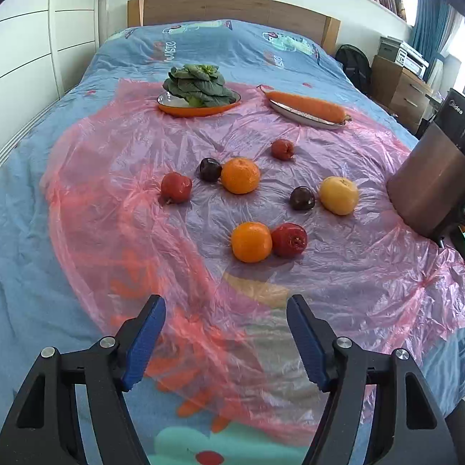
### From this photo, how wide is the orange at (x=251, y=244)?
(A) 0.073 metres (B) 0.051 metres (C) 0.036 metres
(C) 0.036 metres

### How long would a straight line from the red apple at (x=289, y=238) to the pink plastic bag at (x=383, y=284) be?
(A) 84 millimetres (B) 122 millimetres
(B) 122 millimetres

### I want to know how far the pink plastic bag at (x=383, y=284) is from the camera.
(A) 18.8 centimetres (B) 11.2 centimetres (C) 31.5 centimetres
(A) 18.8 centimetres

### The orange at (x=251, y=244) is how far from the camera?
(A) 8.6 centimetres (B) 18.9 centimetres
(B) 18.9 centimetres

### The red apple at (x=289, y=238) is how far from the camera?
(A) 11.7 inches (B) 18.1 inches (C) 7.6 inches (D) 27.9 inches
(C) 7.6 inches

